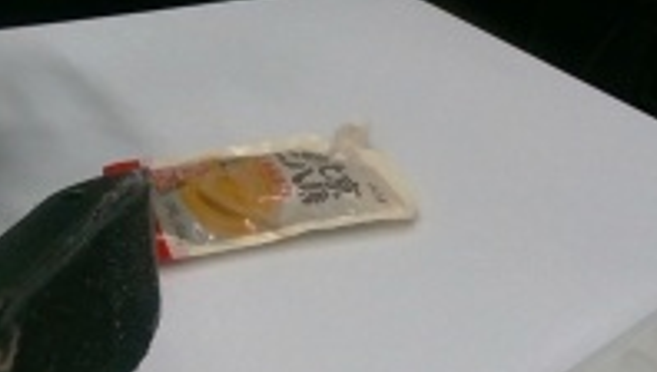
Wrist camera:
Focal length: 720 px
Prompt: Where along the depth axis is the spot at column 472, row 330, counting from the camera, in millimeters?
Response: 343 millimetres

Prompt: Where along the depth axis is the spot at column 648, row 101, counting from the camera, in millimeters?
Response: 1860 millimetres

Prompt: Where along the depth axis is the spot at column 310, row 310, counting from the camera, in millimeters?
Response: 345 millimetres

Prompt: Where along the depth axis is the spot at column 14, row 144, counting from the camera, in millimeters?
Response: 440 millimetres

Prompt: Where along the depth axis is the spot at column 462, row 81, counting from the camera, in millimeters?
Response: 582 millimetres

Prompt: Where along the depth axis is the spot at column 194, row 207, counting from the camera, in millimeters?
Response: 380 millimetres

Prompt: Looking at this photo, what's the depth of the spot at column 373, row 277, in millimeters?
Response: 369 millimetres

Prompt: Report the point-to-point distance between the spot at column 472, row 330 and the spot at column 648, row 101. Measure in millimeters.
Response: 1734 millimetres

